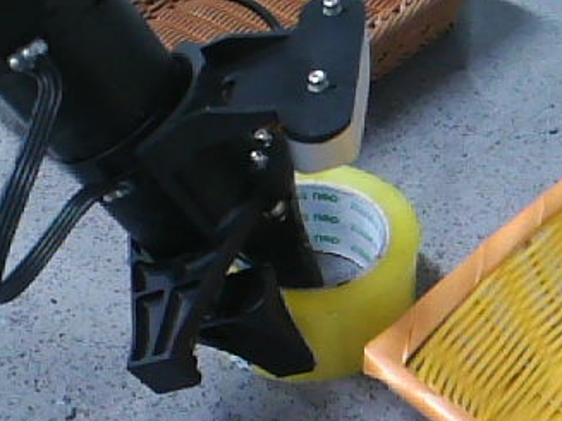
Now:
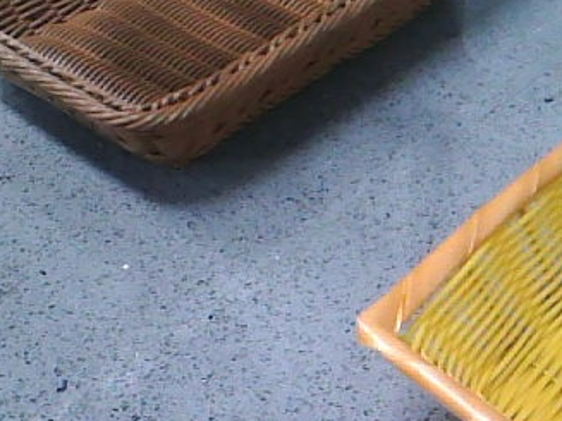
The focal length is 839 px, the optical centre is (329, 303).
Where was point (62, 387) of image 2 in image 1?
[71, 415]
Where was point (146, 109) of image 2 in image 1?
hidden
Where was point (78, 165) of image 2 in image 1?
hidden
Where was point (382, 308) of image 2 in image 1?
[389, 338]
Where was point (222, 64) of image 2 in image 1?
hidden
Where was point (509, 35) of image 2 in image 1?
[514, 67]
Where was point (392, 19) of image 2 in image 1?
[399, 52]
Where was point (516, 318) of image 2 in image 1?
[522, 348]
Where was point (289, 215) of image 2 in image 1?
hidden
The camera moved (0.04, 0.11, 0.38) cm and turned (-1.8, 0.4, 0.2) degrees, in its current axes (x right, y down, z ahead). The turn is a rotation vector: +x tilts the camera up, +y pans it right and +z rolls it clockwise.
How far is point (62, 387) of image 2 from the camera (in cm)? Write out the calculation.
Same point in image 1: (71, 415)
Lens distortion: small
Corrected for the turn = (71, 415) rotated by (1.8, -0.4, -0.2) degrees = (66, 389)
Shift in x = 66 − 62 = 4 px, too small to triangulate
Estimated depth ≈ 39.3 cm
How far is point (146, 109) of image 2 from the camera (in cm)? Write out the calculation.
Same point in image 1: hidden, so can't triangulate
Estimated depth ≈ 42.5 cm
